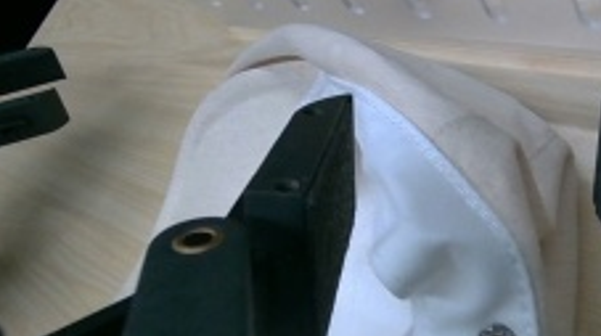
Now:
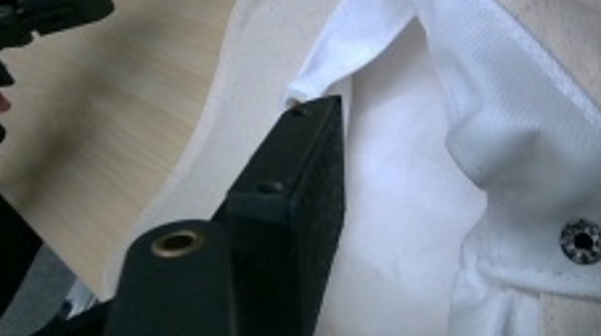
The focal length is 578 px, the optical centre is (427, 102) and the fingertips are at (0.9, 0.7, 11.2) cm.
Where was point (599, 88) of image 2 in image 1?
[502, 202]
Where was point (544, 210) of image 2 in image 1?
[461, 316]
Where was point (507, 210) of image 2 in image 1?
[429, 318]
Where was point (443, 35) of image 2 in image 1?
[372, 157]
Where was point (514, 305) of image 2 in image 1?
out of view
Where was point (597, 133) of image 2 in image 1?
[501, 243]
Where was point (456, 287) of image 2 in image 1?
out of view
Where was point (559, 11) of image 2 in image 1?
[470, 134]
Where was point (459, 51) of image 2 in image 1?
[384, 171]
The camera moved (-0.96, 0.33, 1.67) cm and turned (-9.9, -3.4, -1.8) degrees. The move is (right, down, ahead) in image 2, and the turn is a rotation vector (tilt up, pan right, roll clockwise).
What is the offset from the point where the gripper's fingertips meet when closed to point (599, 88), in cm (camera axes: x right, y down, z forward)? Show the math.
Match in image 1: (502, 202)
Lens distortion: small
With the camera's turn undone = (502, 202) rotated by (9.9, 3.4, 1.8) degrees = (534, 104)
Disparity in x = 534 - 599 = -65 px
Pixels from centre = 534 - 427 = 107 px
Depth = (focal length * move right - pixels from centre * move ahead) / disparity = (578 * (-0.96) - 107 * 1.67) / (-65) = (-554.88 - 178.69) / (-65) = -733.57 / (-65) = 11.3 cm
Right of the camera = (x - centre x) * depth / focal length = (599 - 427) * 11.3 / 578 = 3.4 cm
Down from the camera = (y - centre y) * depth / focal length = (88 - 102) * 11.3 / 578 = -0.3 cm
From the fingertips = (right, down, depth) - fingertips = (3.4, -0.3, 11.3) - (0.9, 0.7, 11.2) = (2.5, -1.0, 0.1) cm
Would the fingertips close on that exact spot? maybe
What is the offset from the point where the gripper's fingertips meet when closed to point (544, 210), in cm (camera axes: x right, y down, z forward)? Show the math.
Match in image 1: (461, 316)
Lens distortion: small
With the camera's turn undone = (461, 316) rotated by (9.9, 3.4, 1.8) degrees = (488, 210)
Disparity in x = 488 - 544 = -56 px
Pixels from centre = 488 - 427 = 61 px
Depth = (focal length * move right - pixels from centre * move ahead) / disparity = (578 * (-0.96) - 61 * 1.67) / (-56) = (-554.88 - 101.87) / (-56) = -656.75 / (-56) = 11.7 cm
Right of the camera = (x - centre x) * depth / focal length = (544 - 427) * 11.7 / 578 = 2.4 cm
Down from the camera = (y - centre y) * depth / focal length = (210 - 102) * 11.7 / 578 = 2.2 cm
From the fingertips = (right, down, depth) - fingertips = (2.4, 2.2, 11.7) - (0.9, 0.7, 11.2) = (1.5, 1.5, 0.5) cm
Would the fingertips close on that exact spot? maybe
